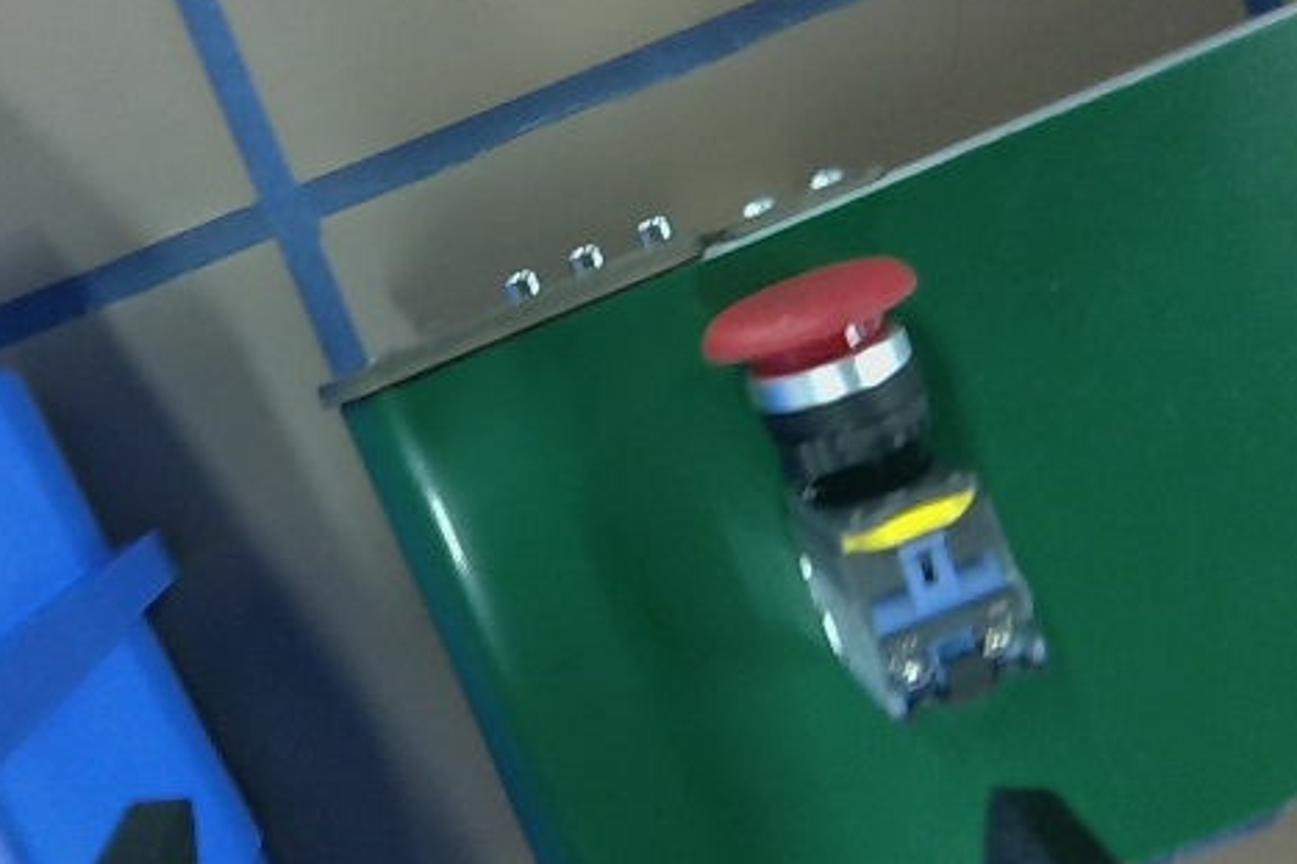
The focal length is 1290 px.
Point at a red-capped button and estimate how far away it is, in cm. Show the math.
Position in the image: (820, 315)
Endpoints: (707, 356), (914, 282)
Size in the image = √((914 − 707)² + (356 − 282)²) = 220 px
Real size ≈ 4.1 cm
Distance from the camera = focal length × real size / size in the image = 1290 × 4.1 / 220 = 24.0 cm
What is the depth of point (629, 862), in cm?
25.9
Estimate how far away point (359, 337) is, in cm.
32.2
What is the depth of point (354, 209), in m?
0.32
